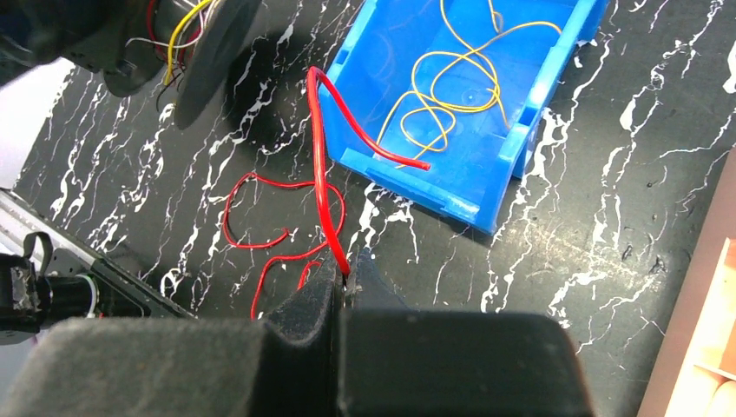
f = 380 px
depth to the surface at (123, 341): 3.3 centimeters
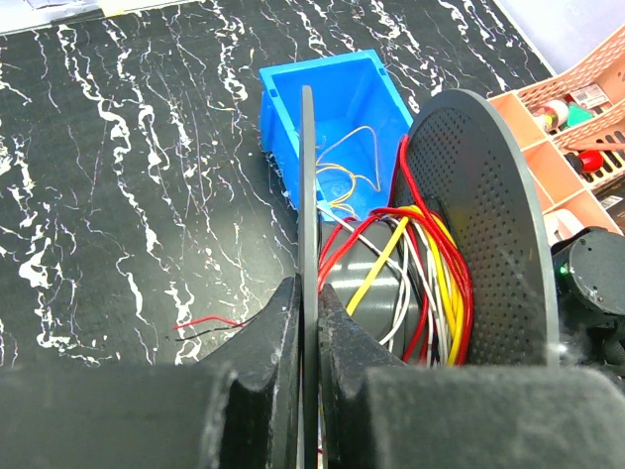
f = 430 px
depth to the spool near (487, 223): 14.3 centimeters
